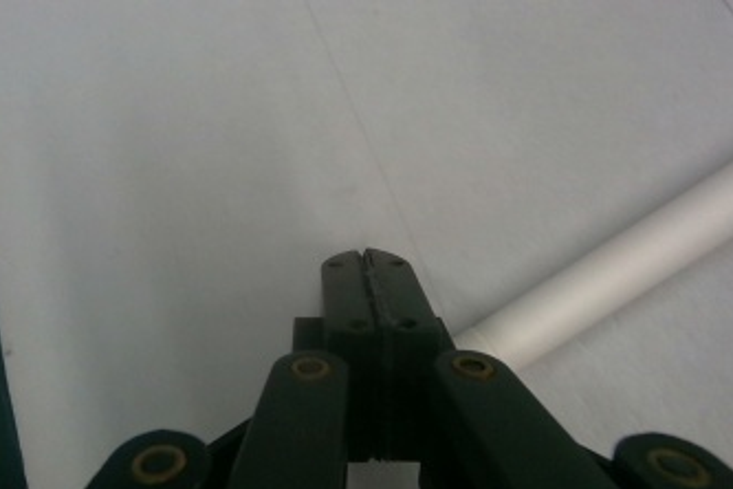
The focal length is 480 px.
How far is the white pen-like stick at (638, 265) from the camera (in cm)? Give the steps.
True size ≈ 1.3 cm
Edges: (619, 235), (652, 287)
Apparent size = √((652 - 619)² + (287 - 235)²) = 62 px
Depth = focal length · true size / apparent size = 480 · 1.3 / 62 = 10.1 cm
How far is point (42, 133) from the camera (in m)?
0.139
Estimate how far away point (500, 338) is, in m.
0.108
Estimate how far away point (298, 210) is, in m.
0.122
